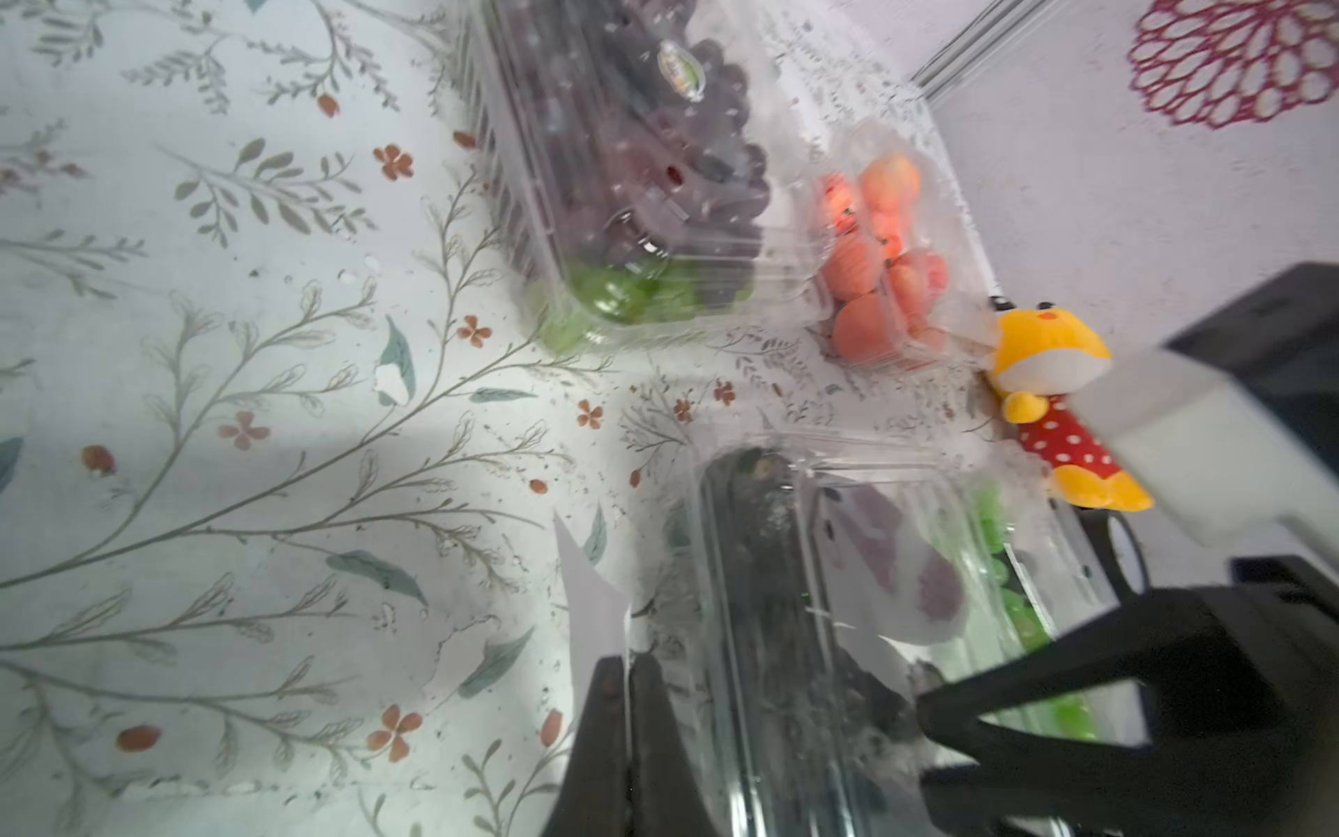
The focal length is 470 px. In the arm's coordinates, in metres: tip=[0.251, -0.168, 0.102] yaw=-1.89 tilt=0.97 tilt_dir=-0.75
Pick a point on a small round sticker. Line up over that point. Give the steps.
Small round sticker: at (681, 68)
Where the gripper would land: (502, 650)
Error right in the image ≈ 0.024 m
Error up in the image ≈ 0.195 m
Image right, in the arm's axes = (cos(yaw), sin(yaw)) = (cos(-1.89), sin(-1.89)) = (-0.314, -0.949)
Image up, in the arm's axes = (-sin(yaw), cos(yaw)) = (0.949, -0.314)
Move = error right × image right + error up × image up = 0.024 × (-0.314, -0.949) + 0.195 × (0.949, -0.314) = (0.178, -0.084) m
New position = tip + move = (0.251, -0.168) + (0.178, -0.084) = (0.429, -0.252) m
Length of the move = √(0.178² + (-0.084)²) = 0.197 m
Lined up to begin with (within 0.02 m)? 0.197 ≥ 0.02, so no
